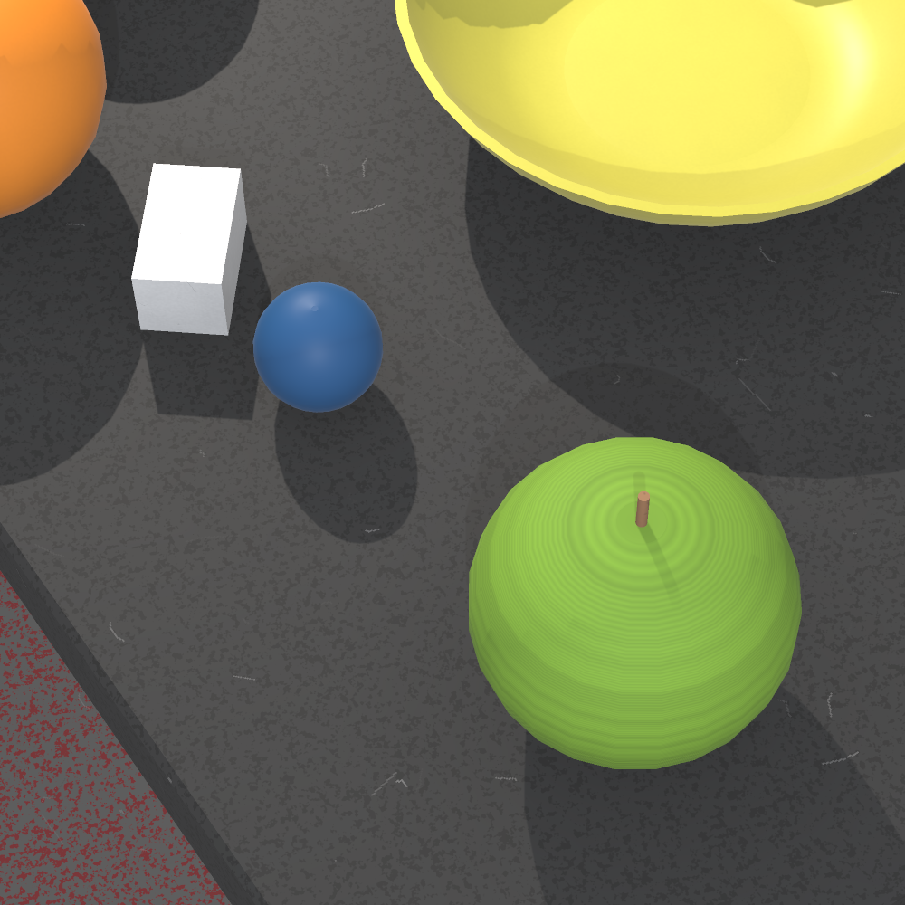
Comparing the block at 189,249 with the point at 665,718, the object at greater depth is the block at 189,249.
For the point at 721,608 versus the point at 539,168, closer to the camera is the point at 721,608.
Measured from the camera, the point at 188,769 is 60 cm away.
